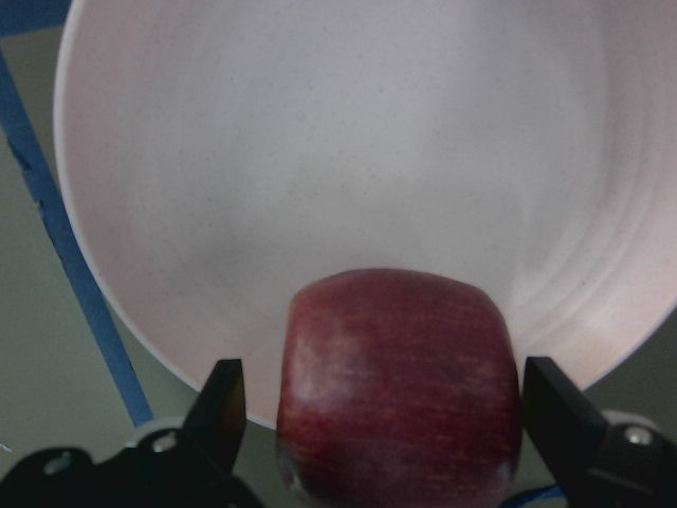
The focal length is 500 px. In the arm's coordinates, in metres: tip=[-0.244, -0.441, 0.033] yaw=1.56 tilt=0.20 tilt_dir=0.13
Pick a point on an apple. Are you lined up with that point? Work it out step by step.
Apple: pixel (398, 413)
Where the gripper would land: (382, 372)
Error right in the image ~ 0.001 m
Error up in the image ~ 0.016 m, after correcting for the viewing angle (in raw pixels, the point is below the landing spot)
Image right, in the arm's axes = (cos(yaw), sin(yaw)) = (cos(1.56), sin(1.56)) = (0.011, 1.000)
Image up, in the arm's axes = (-sin(yaw), cos(yaw)) = (-1.000, 0.011)
Move = error right * image right + error up * image up = 0.001 * (0.011, 1.000) + 0.016 * (-1.000, 0.011) = (-0.016, 0.001) m
Target = tip + move = (-0.244, -0.441) + (-0.016, 0.001) = (-0.260, -0.440) m
Distance to move = sqrt((-0.016)**2 + 0.001**2) = 0.016 m
Lined up (within 0.02 m)? 0.016 < 0.02, so yes
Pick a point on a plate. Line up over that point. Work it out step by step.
Plate: pixel (255, 150)
Where the gripper would land: (382, 372)
Error right in the image ~ -0.040 m
Error up in the image ~ 0.067 m
Image right, in the arm's axes = (cos(yaw), sin(yaw)) = (cos(1.56), sin(1.56)) = (0.011, 1.000)
Image up, in the arm's axes = (-sin(yaw), cos(yaw)) = (-1.000, 0.011)
Move = error right * image right + error up * image up = -0.040 * (0.011, 1.000) + 0.067 * (-1.000, 0.011) = (-0.067, -0.039) m
Target = tip + move = (-0.244, -0.441) + (-0.067, -0.039) = (-0.311, -0.480) m
Distance to move = sqrt((-0.067)**2 + (-0.039)**2) = 0.078 m
Lined up already (within 0.02 m)? 0.078 >= 0.02, so no
